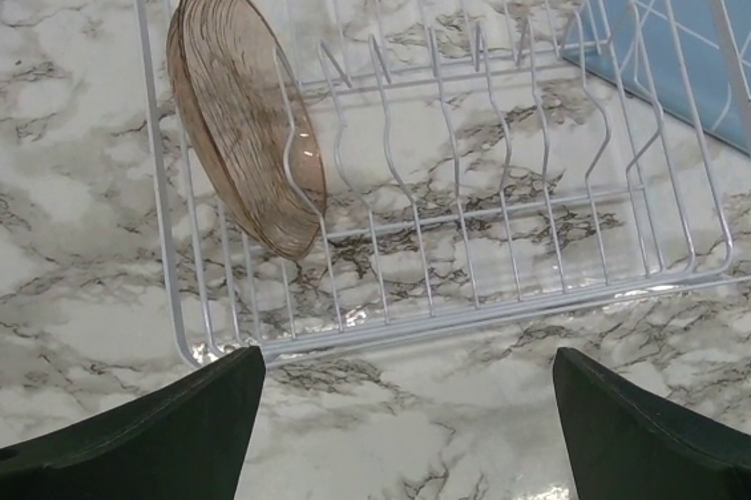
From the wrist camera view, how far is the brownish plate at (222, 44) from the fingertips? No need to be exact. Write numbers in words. Twenty-three centimetres
